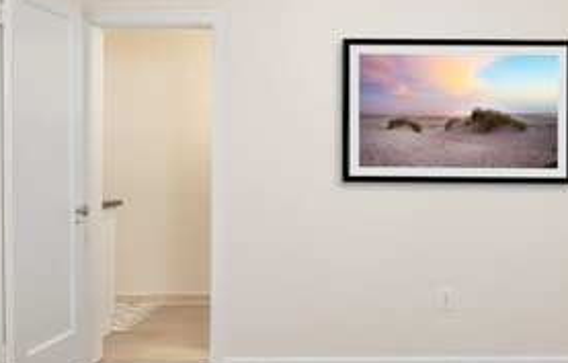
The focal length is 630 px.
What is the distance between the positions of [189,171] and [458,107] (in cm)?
270

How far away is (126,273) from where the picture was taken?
5.56 metres

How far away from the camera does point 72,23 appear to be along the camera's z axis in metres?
3.53

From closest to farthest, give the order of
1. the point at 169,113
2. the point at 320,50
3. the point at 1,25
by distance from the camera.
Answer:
1. the point at 1,25
2. the point at 320,50
3. the point at 169,113

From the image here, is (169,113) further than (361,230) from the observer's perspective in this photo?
Yes

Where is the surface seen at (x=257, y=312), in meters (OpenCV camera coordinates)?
(-0.13, 0.73, 3.64)

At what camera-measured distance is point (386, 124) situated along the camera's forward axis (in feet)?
11.5

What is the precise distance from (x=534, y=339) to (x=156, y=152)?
339cm

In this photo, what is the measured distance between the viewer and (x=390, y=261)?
11.7ft

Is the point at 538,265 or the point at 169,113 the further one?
the point at 169,113

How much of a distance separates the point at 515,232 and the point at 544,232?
0.54ft

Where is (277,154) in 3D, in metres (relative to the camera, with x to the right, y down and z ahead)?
(-0.02, -0.16, 3.59)

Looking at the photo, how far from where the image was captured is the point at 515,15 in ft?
11.1

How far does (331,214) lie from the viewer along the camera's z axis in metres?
3.58

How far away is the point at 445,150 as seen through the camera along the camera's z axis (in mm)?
3472

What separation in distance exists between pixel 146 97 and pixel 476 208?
10.2 feet

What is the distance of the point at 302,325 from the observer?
3.61 m

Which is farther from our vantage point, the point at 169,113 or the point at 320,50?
the point at 169,113

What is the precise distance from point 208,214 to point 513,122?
2.89 meters

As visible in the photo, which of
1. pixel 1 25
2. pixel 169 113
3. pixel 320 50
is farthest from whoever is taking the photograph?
pixel 169 113

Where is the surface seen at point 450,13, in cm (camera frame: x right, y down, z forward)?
(95, -96, 343)

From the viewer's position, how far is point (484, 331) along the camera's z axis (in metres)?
3.49

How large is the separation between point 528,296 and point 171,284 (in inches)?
122
